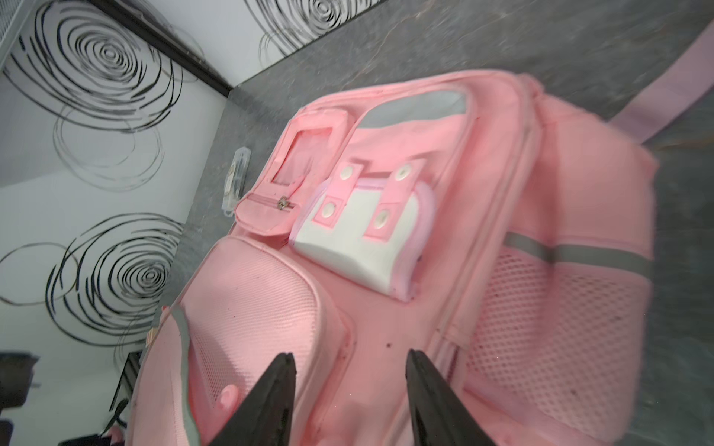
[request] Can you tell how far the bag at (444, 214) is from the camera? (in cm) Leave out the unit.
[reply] 15.2
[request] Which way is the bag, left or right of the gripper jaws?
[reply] right
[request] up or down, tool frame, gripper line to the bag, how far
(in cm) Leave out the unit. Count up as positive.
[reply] +2.3
